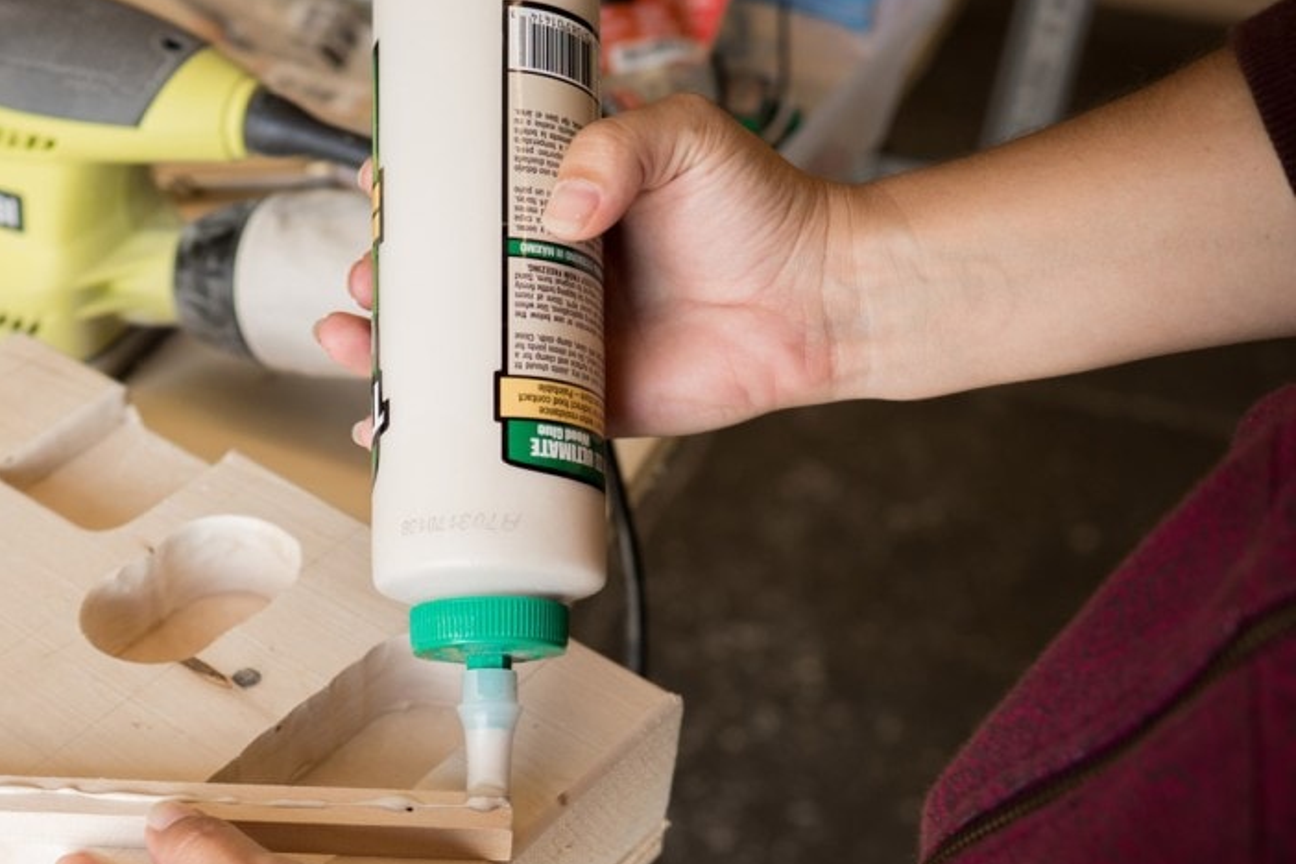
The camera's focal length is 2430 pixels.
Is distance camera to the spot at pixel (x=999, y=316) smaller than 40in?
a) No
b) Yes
b
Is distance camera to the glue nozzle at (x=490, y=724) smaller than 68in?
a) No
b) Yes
b
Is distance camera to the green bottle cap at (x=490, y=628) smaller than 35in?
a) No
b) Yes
b
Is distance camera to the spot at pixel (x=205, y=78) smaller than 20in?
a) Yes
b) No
b
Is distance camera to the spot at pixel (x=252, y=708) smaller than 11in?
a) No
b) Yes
a
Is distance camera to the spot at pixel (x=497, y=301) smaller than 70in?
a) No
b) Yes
b
